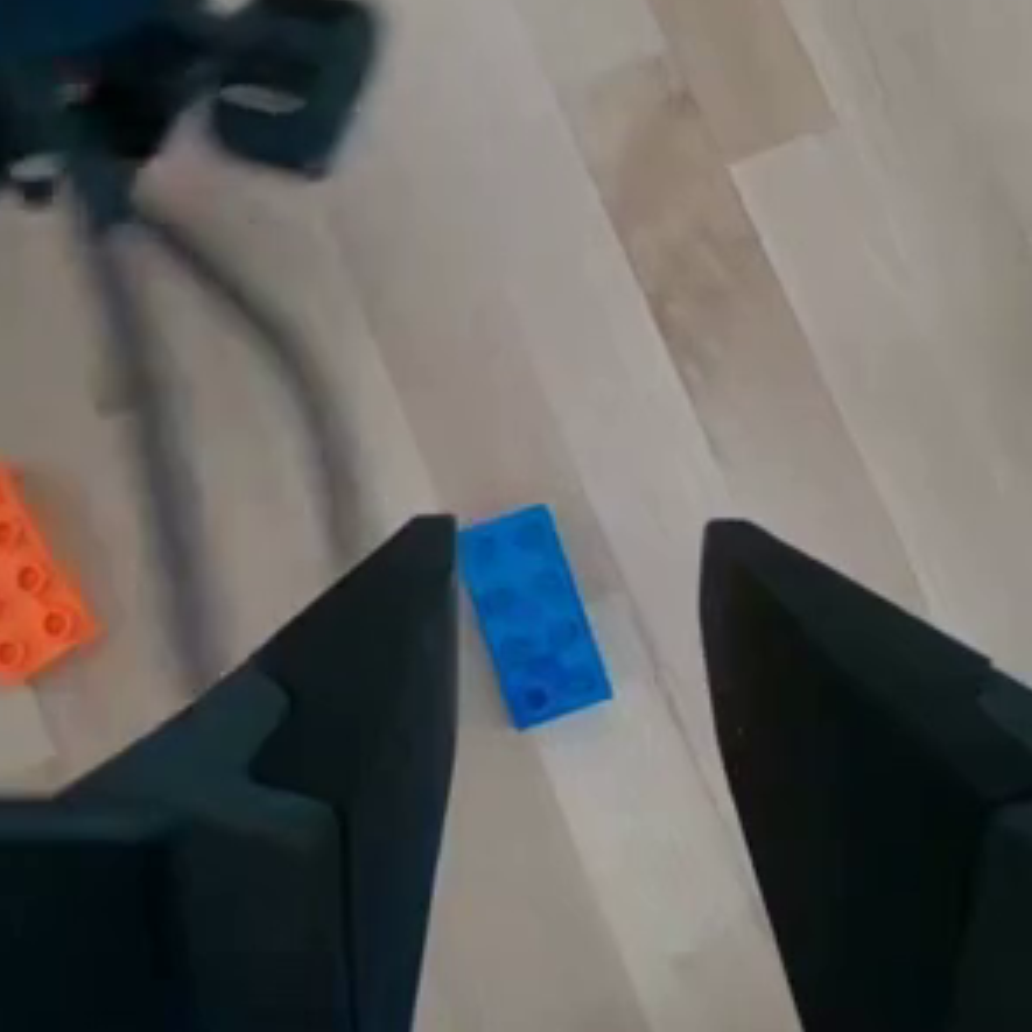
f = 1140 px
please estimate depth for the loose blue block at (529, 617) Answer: Its depth is about 355mm.
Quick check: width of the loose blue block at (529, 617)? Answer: Close to 34mm.
